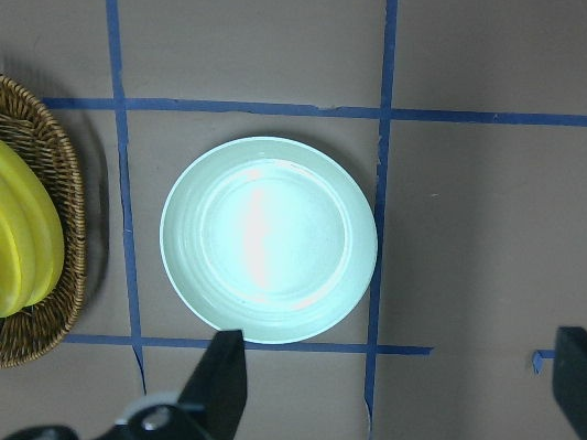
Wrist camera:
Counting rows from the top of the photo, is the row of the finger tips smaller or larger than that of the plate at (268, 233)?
The row number is larger for the finger tips.
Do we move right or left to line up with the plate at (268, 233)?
Relative to the gripper, the plate at (268, 233) is on the left.
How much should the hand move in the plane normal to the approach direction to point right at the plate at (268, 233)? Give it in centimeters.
To center the plate at (268, 233) on the tool axis, the gripper moves 10.6 cm to the left and 4.3 cm down.
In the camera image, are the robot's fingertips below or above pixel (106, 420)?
The robot's fingertips appear above pixel (106, 420) in the camera image.
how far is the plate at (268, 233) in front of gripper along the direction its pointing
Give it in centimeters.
Ignoring sideways offset, the plate at (268, 233) is ahead of the fingertips along the approach axis by 32.1 cm.
